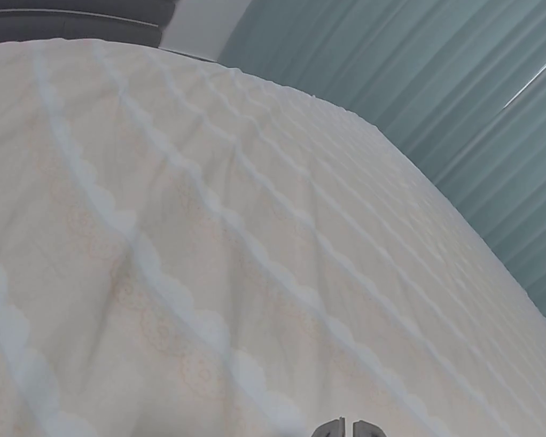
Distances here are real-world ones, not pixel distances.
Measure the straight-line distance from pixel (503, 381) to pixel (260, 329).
33.8 centimeters

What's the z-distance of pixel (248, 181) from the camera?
26.6 centimeters

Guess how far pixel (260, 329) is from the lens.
15.1 centimeters

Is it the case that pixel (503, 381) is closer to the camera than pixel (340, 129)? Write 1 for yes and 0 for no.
1

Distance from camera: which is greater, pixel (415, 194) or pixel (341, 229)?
Pixel (415, 194)

